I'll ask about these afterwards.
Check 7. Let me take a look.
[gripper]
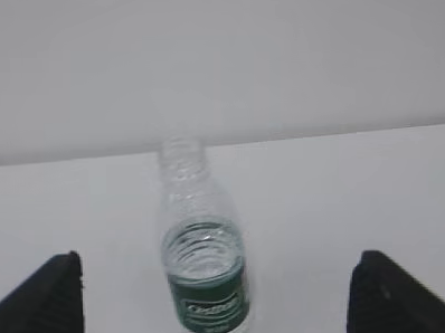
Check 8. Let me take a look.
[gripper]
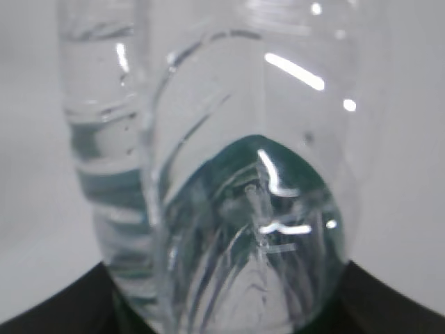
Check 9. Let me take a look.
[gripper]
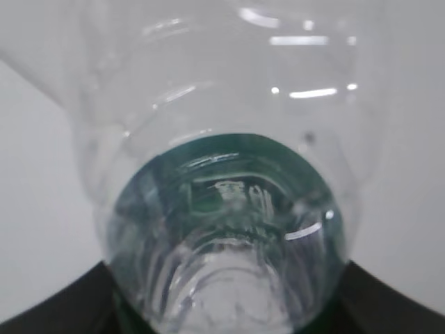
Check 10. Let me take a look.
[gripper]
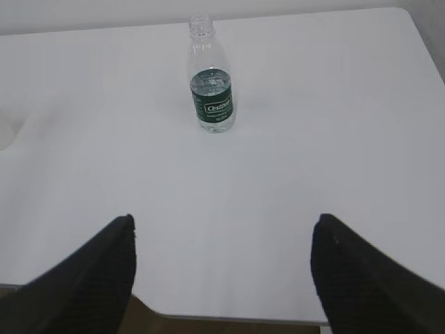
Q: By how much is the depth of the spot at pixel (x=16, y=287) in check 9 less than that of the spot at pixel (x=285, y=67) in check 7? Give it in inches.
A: 12.4 inches.
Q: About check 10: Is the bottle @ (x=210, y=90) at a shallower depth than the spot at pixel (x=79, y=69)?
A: Yep.
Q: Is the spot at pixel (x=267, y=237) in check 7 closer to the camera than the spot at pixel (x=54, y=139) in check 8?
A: Nope.
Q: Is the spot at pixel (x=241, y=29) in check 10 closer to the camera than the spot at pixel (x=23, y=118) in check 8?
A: Nope.
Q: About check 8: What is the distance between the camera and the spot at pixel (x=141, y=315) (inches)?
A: About 3.5 inches.
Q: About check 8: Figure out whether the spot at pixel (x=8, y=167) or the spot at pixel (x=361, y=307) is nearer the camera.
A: The spot at pixel (x=361, y=307).
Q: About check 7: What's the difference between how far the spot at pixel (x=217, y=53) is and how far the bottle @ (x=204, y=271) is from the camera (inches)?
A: About 8.0 inches.
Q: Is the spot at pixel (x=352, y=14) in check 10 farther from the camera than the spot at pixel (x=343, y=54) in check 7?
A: Yep.
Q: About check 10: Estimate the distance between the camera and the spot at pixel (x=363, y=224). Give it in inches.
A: About 16.2 inches.
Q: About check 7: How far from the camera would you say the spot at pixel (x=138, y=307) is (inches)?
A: About 18.2 inches.
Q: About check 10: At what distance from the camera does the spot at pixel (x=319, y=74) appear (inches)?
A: About 23.2 inches.
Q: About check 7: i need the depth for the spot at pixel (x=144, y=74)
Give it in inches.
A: About 23.1 inches.
